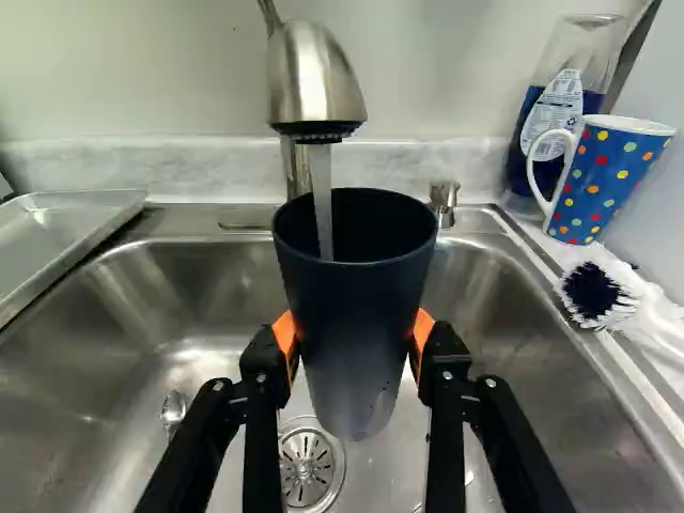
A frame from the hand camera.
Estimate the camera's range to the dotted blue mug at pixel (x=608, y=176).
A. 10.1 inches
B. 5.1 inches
A
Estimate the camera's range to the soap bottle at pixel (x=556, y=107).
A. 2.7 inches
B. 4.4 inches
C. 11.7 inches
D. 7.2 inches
C
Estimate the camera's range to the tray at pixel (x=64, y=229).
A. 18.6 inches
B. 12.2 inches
B
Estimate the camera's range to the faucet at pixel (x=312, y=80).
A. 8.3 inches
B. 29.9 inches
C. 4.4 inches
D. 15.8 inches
C
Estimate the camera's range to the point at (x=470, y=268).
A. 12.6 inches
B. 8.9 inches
A
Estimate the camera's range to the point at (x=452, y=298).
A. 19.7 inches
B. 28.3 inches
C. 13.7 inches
C
